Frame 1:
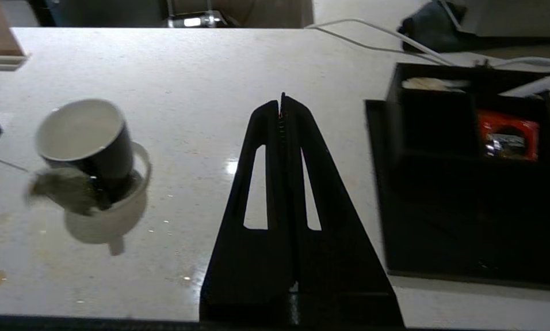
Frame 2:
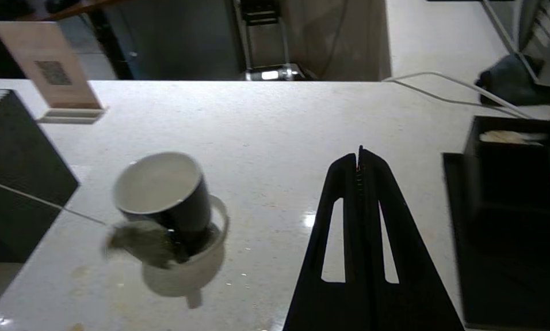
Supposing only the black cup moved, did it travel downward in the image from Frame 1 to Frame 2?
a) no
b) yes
b
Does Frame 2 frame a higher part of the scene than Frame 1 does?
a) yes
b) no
a
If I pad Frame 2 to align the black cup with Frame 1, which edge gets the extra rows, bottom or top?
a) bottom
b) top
a
